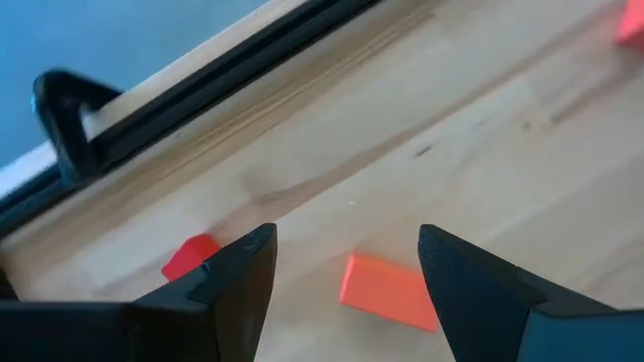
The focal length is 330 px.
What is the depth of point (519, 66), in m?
0.225
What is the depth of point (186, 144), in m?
0.241
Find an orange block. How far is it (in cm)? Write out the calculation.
Pixel: (383, 287)
Endpoints: (385, 316), (401, 267)
Size in pixels = √((401 - 385)² + (316 - 267)²) = 52 px
Physical size ≈ 3.4 cm
Depth = focal length · physical size / size in pixels = 330 · 3.4 / 52 = 21.6 cm
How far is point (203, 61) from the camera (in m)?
0.232
